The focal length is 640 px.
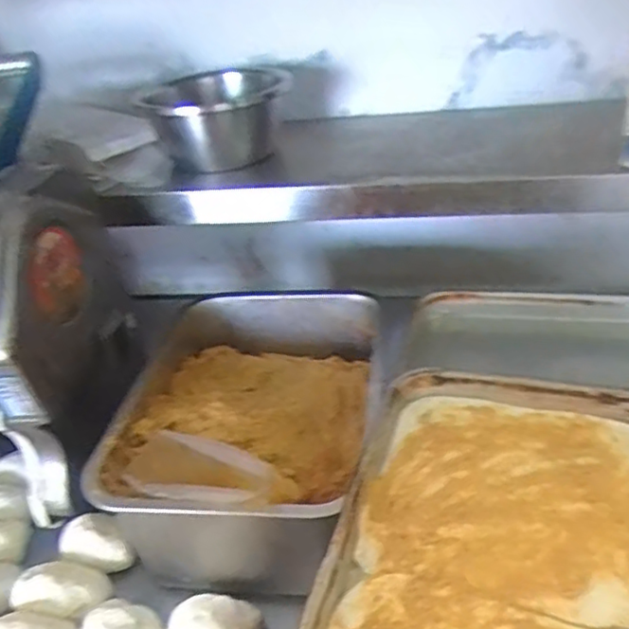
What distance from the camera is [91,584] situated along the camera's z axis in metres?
0.619

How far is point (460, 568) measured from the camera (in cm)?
42.0

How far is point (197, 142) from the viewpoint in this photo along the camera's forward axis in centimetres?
78.8

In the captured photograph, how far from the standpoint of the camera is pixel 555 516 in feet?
1.481

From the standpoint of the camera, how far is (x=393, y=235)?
3.412ft

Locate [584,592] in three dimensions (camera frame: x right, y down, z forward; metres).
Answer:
(0.169, 0.175, 0.402)

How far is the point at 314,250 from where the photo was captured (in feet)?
3.484

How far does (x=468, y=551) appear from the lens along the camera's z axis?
1.418ft

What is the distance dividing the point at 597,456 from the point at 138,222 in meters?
0.540

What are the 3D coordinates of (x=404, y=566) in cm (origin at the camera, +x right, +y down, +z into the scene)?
(6.0, 16.8, 42.7)

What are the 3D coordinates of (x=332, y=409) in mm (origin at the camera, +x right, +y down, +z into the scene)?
(21, 106, 713)

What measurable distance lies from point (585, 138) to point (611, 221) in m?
0.333

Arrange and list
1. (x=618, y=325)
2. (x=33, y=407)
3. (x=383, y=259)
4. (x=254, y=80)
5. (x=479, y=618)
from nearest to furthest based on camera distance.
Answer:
(x=479, y=618)
(x=33, y=407)
(x=618, y=325)
(x=254, y=80)
(x=383, y=259)

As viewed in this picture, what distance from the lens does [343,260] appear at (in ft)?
3.551

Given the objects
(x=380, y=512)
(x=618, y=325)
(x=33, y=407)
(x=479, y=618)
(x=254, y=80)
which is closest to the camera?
(x=479, y=618)

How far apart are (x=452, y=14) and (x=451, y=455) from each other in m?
0.971

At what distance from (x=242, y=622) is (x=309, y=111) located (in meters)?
0.745

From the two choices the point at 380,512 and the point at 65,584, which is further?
the point at 65,584

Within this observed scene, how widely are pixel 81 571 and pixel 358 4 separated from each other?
3.291 ft

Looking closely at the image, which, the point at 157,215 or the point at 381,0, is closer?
the point at 157,215

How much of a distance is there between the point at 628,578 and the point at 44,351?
19.49 inches

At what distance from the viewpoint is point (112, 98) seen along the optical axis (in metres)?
0.785

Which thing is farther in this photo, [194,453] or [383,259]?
[383,259]
